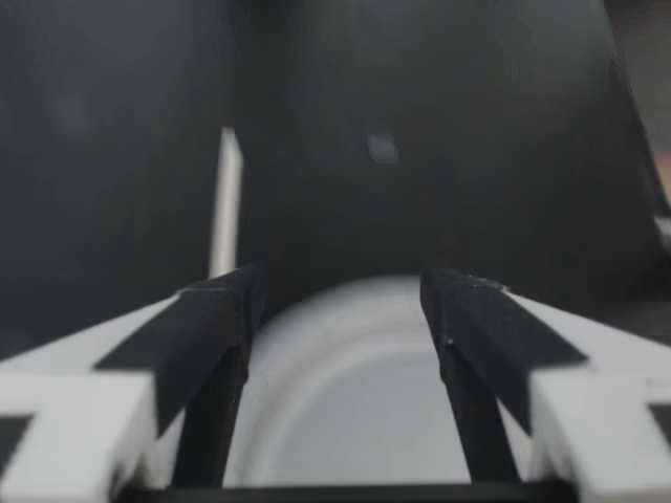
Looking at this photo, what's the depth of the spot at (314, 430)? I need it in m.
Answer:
About 0.363 metres
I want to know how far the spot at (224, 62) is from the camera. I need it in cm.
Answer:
About 49.8 centimetres
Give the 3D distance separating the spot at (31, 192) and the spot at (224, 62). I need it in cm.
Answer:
About 16.8 centimetres
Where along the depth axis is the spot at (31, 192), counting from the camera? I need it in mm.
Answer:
About 420 millimetres
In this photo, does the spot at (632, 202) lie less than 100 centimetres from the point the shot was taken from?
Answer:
Yep
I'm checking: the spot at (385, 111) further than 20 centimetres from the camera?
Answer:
Yep
